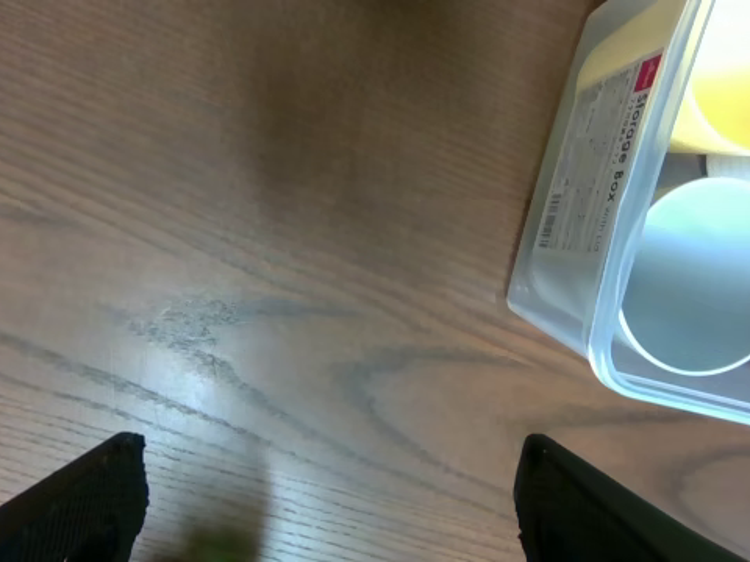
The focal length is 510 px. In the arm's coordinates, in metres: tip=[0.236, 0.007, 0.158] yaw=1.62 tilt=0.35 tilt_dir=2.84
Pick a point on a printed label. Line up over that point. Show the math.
Printed label: at (610, 108)
Where the gripper would land: (281, 305)
Error right in the picture ≈ 0.129 m
Error up in the picture ≈ 0.091 m
Picture right, in the arm's axes = (cos(yaw), sin(yaw)) = (cos(1.62), sin(1.62)) = (-0.049, 0.999)
Picture up, in the arm's axes = (-sin(yaw), cos(yaw)) = (-0.999, -0.049)
Move = error right × picture right + error up × picture up = 0.129 × (-0.049, 0.999) + 0.091 × (-0.999, -0.049) = (-0.097, 0.124) m
Goal = tip + move = (0.236, 0.007) + (-0.097, 0.124) = (0.139, 0.131) m
Length of the move = √((-0.097)² + 0.124²) = 0.157 m
Lined up before the move (within 0.02 m)? 0.157 ≥ 0.02, so no
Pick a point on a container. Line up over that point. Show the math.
Container: at (607, 166)
Where the gripper would land: (281, 305)
Error right in the picture ≈ 0.120 m
Error up in the picture ≈ 0.066 m
Picture right, in the arm's axes = (cos(yaw), sin(yaw)) = (cos(1.62), sin(1.62)) = (-0.049, 0.999)
Picture up, in the arm's axes = (-sin(yaw), cos(yaw)) = (-0.999, -0.049)
Move = error right × picture right + error up × picture up = 0.120 × (-0.049, 0.999) + 0.066 × (-0.999, -0.049) = (-0.072, 0.117) m
Goal = tip + move = (0.236, 0.007) + (-0.072, 0.117) = (0.164, 0.124) m
Length of the move = √((-0.072)² + 0.117²) = 0.137 m
Lined up before the move (within 0.02 m)? 0.137 ≥ 0.02, so no
